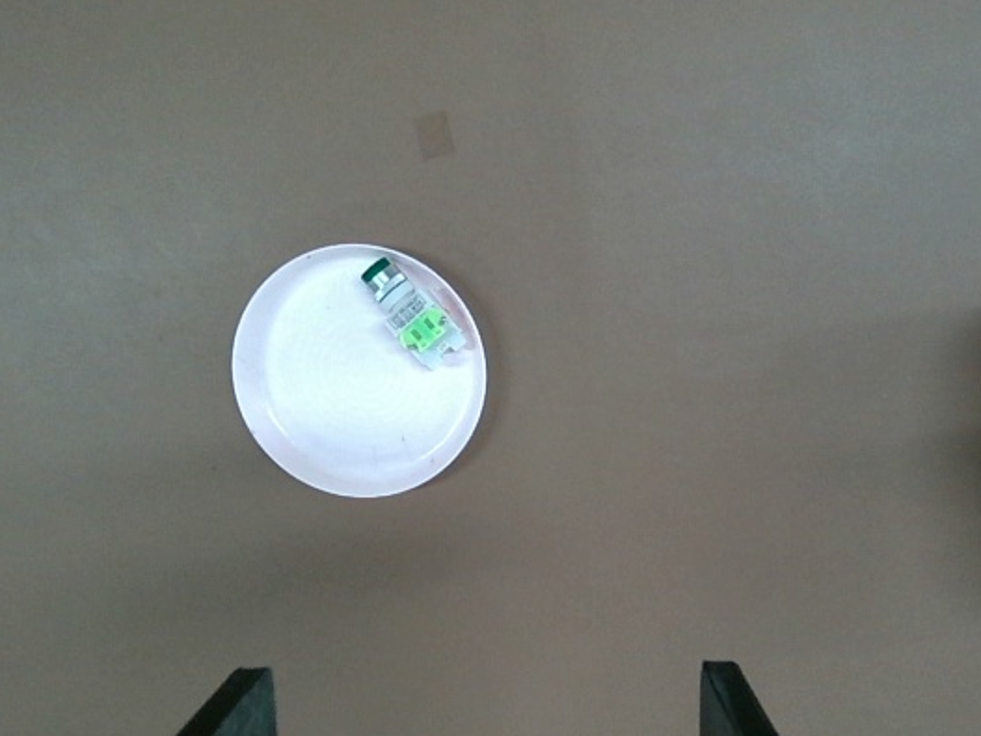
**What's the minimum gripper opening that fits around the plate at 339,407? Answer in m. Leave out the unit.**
0.185

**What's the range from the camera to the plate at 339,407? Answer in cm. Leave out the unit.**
54.3

